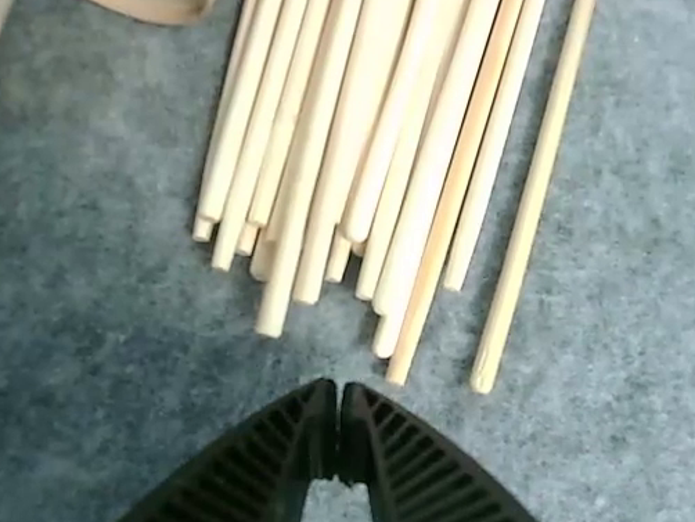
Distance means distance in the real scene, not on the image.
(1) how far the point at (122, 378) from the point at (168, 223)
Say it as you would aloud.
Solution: Four centimetres.
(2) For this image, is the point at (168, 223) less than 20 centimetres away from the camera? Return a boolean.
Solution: True
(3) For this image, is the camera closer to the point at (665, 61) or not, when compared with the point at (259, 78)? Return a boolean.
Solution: False
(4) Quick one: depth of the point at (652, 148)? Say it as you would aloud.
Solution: Seventeen centimetres.
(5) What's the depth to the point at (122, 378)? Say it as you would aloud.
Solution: Fourteen centimetres.
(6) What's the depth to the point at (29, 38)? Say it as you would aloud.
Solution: Sixteen centimetres.
